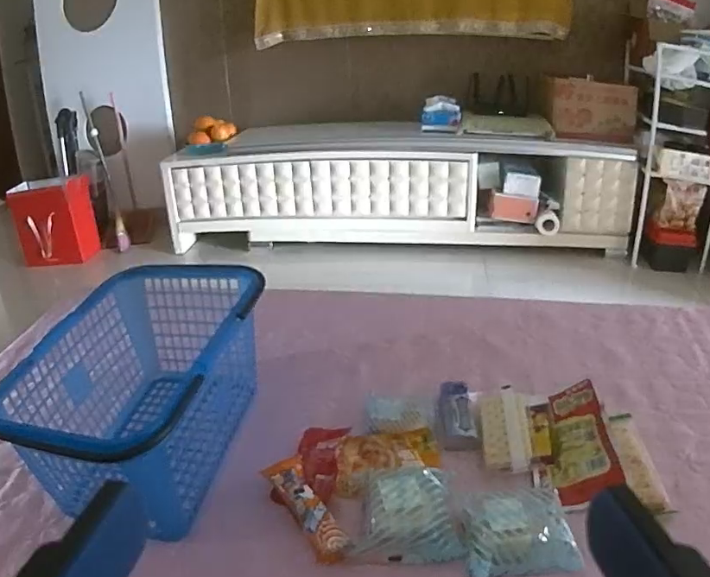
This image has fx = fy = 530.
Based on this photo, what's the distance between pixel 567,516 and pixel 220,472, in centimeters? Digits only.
29.4

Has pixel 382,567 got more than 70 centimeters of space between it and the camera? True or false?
False

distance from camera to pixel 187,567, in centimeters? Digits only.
34.0

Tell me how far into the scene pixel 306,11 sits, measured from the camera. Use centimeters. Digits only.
178.2

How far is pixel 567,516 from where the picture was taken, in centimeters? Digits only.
36.3

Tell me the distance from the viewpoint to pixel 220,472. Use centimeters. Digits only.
42.9

